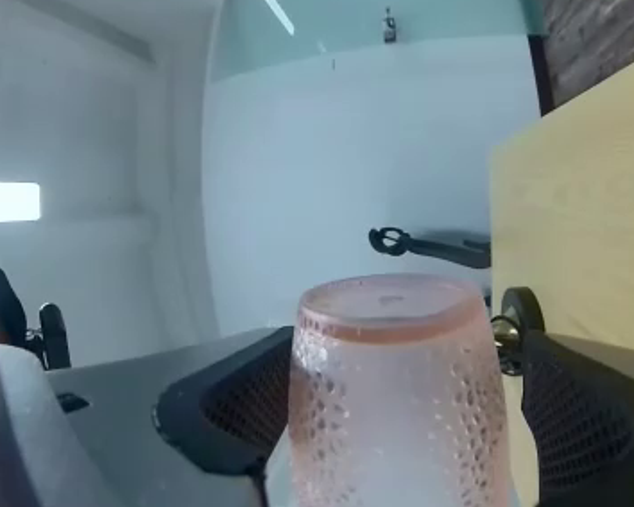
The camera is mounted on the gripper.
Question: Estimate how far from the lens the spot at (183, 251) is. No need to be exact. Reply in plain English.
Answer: That's 2.3 m.

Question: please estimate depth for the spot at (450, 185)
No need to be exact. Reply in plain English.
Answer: Estimated at 1.3 m.

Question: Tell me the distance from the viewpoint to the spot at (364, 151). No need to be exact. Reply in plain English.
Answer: 1.5 m or so.

